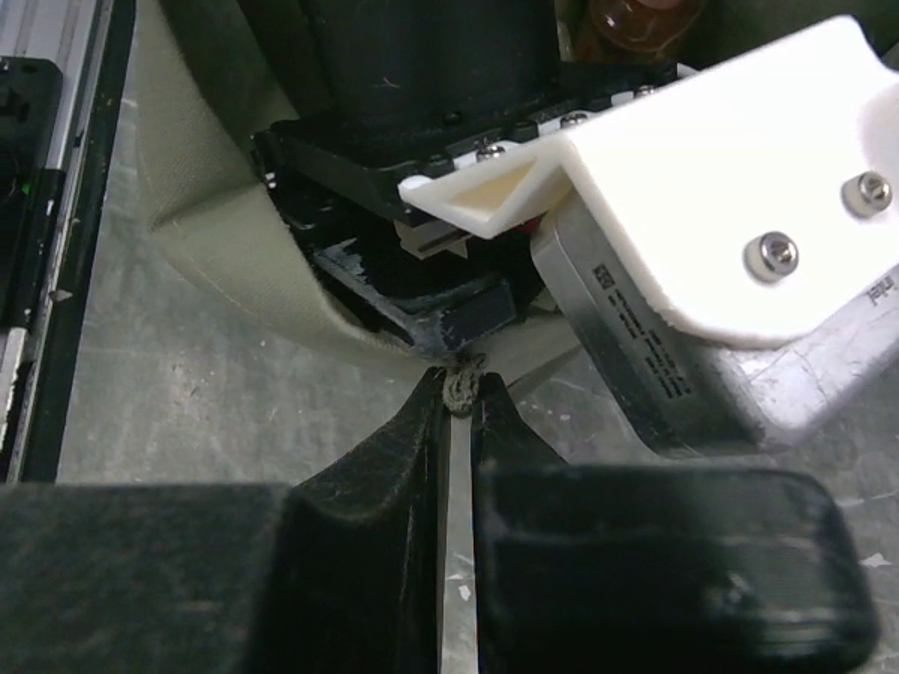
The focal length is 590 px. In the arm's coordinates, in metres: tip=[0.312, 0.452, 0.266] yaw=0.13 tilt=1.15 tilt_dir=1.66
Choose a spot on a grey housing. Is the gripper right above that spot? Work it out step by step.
Grey housing: pixel (660, 360)
Where the gripper would land: (445, 436)
Gap right in the picture ≈ 0.020 m
Gap up in the picture ≈ -0.008 m (as if seen from straight overhead; perspective puts the point's pixel above the landing spot)
Picture right, in the arm's axes = (cos(yaw), sin(yaw)) = (cos(0.13), sin(0.13)) = (0.992, 0.130)
Picture up, in the arm's axes = (-sin(yaw), cos(yaw)) = (-0.130, 0.992)
Move = gap right × picture right + gap up × picture up = 0.020 × (0.992, 0.130) + (-0.008) × (-0.130, 0.992) = (0.021, -0.005) m
New position = tip + move = (0.312, 0.452) + (0.021, -0.005) = (0.333, 0.447) m
Length of the move = √(0.021² + (-0.005)²) = 0.022 m
Lined up (within 0.02 m)? 0.022 ≥ 0.02, so no
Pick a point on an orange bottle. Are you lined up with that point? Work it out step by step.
Orange bottle: pixel (648, 8)
Where the gripper would land: (445, 436)
Gap right in the picture ≈ 0.086 m
Gap up in the picture ≈ 0.195 m
Picture right, in the arm's axes = (cos(yaw), sin(yaw)) = (cos(0.13), sin(0.13)) = (0.992, 0.130)
Picture up, in the arm's axes = (-sin(yaw), cos(yaw)) = (-0.130, 0.992)
Move = gap right × picture right + gap up × picture up = 0.086 × (0.992, 0.130) + 0.195 × (-0.130, 0.992) = (0.060, 0.205) m
New position = tip + move = (0.312, 0.452) + (0.060, 0.205) = (0.372, 0.657) m
Length of the move = √(0.060² + 0.205²) = 0.214 m
Lined up (within 0.02 m)? 0.214 ≥ 0.02, so no
